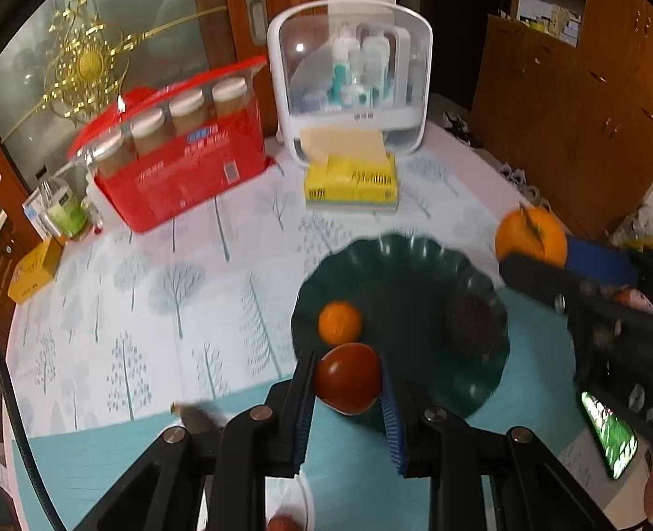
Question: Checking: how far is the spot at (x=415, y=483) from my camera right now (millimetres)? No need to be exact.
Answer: 207 mm

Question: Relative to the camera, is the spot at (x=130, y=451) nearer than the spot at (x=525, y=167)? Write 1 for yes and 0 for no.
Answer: 1

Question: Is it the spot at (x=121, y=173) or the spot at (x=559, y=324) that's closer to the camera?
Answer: The spot at (x=559, y=324)

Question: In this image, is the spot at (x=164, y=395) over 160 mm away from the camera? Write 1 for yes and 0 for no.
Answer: 1

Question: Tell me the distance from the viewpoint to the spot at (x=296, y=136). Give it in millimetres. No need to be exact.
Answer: 421 mm

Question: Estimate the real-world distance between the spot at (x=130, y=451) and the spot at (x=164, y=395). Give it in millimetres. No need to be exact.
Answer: 92 mm

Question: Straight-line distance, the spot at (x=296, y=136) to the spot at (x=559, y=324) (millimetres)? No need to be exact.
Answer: 471 mm

